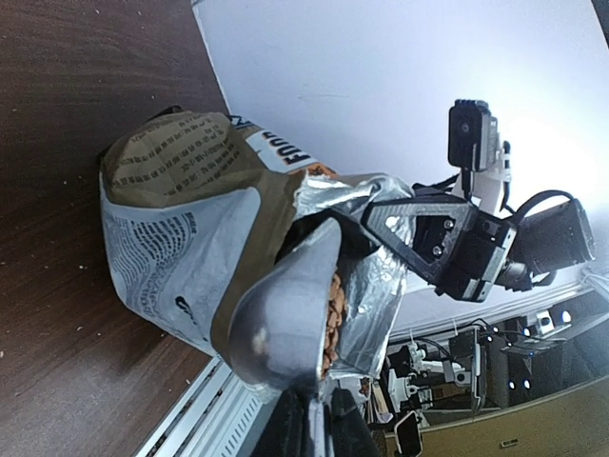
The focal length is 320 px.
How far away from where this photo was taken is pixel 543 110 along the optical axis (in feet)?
1.819

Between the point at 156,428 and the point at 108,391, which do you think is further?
the point at 156,428

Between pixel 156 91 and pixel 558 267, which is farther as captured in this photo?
pixel 156 91

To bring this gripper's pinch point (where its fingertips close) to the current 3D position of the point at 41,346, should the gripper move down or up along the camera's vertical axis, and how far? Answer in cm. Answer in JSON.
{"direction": "down", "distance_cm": 4.0}

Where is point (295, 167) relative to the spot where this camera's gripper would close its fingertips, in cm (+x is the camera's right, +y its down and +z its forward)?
(-1.2, -9.5, 9.5)

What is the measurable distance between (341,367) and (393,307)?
62 millimetres

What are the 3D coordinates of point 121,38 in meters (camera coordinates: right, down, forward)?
(-0.299, -0.312, 0.373)

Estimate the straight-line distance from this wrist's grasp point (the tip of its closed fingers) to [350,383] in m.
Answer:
0.785

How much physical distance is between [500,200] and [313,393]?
0.212 m

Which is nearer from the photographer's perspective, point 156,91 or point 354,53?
point 156,91

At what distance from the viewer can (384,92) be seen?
0.636 metres

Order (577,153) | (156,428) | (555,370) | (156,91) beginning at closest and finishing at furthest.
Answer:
(156,428)
(156,91)
(577,153)
(555,370)

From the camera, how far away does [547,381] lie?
12.530ft

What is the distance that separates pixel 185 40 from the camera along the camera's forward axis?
55.2 centimetres

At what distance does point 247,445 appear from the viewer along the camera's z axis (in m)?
0.401

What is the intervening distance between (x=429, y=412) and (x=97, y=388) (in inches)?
143.36

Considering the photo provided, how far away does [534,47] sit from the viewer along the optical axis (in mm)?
514

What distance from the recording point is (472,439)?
2179 millimetres

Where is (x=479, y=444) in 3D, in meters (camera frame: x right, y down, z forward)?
(1.431, 1.772, 2.115)

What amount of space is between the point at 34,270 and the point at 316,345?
279 mm

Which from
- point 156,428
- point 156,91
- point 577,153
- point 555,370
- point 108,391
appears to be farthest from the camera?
point 555,370

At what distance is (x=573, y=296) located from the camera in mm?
631

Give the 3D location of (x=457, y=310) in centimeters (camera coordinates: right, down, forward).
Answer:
(35.8, 18.0, 72.8)

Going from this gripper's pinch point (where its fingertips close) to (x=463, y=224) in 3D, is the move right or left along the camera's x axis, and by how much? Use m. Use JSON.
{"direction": "right", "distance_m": 0.106}

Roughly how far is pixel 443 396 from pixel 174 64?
4.004 m

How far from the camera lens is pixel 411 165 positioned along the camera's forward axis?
26.45 inches

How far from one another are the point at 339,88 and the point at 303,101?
87 millimetres
